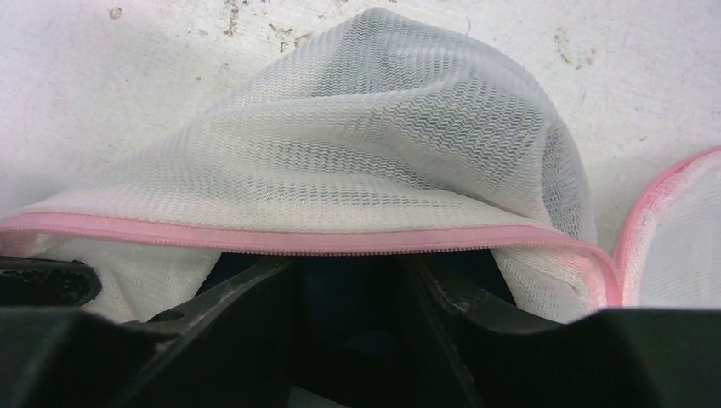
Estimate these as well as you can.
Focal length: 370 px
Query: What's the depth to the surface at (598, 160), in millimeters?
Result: 182 millimeters
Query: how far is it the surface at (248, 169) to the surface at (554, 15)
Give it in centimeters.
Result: 18.6 centimeters
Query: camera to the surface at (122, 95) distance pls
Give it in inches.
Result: 7.3 inches
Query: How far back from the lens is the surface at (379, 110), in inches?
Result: 4.0 inches
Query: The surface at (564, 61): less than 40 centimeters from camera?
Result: Yes
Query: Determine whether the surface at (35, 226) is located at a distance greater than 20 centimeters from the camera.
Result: No
